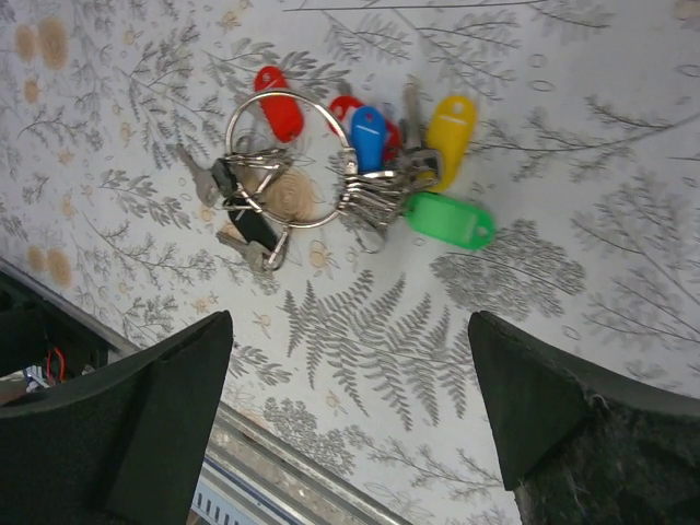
If the yellow key at [451, 128] is struck on the side facing away from the red tag at [282, 112], which way does it get knocked from the camera's view, left or right?
Left
In pixel coordinates, is x of the red tag at [282, 112] minus x of the yellow key at [451, 128] positive or negative?
Negative
